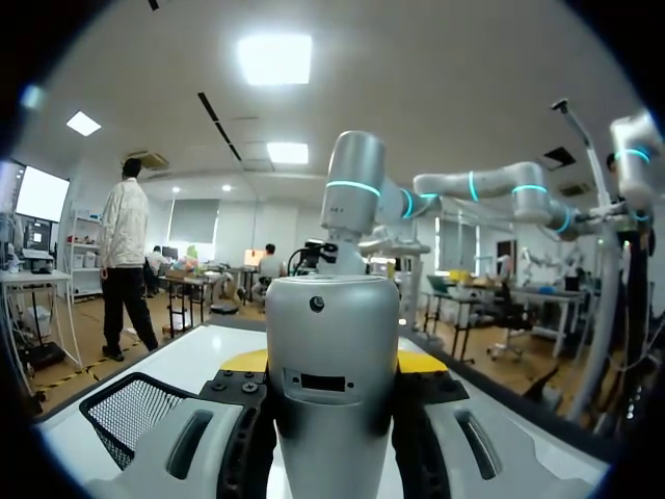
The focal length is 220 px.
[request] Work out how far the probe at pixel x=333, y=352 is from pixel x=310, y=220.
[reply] 16.5 ft
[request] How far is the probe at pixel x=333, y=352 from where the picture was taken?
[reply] 0.2 ft
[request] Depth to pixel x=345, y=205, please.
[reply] 1.2 ft
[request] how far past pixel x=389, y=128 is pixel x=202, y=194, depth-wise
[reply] 6.4 ft
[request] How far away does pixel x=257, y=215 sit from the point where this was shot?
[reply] 15.3 ft
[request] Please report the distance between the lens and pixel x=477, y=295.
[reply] 6.5 ft
